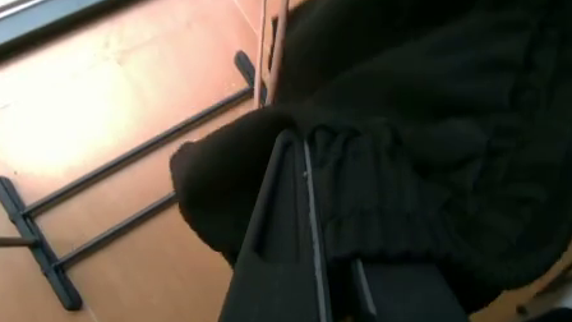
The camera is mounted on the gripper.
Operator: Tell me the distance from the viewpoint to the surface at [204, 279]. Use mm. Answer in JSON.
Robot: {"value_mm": 1211}
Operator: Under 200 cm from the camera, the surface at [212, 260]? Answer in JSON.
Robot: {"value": true}
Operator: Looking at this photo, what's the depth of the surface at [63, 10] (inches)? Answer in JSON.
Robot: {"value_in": 49}
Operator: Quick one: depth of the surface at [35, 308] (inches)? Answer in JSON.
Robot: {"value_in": 44}
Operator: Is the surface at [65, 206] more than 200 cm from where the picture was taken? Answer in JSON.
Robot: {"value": false}
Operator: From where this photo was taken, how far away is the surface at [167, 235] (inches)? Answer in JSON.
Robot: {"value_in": 48}
